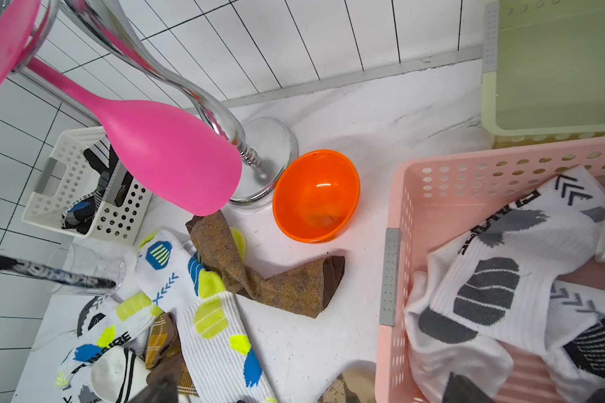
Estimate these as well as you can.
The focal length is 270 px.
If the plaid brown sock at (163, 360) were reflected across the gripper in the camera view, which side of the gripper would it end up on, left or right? right
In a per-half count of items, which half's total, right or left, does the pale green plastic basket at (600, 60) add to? right
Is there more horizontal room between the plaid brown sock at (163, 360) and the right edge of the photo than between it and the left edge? yes
